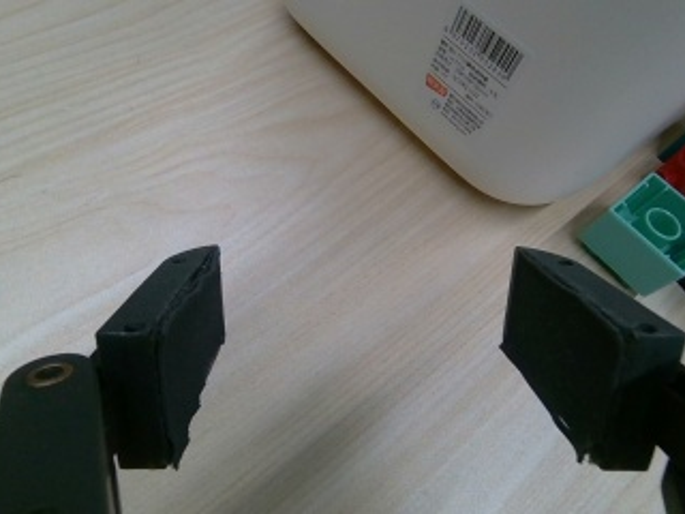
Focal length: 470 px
From the lens, pixel 444,433 is about 14 cm away.
The photo places pixel 516,330 at a depth of 10 cm.
Of pixel 683,296 and pixel 84,232, the camera is closer to pixel 84,232.
Looking through the camera, pixel 544,395 is about 9 cm away.
The distance between the lens and pixel 142,264 is 15 cm.
The 3D distance between pixel 544,395 and pixel 142,264 comes to 12 cm.
The distance from the camera to pixel 110,285 comes out to 14 cm.
The real-world distance between pixel 84,232 and pixel 444,433 is approximately 13 cm.
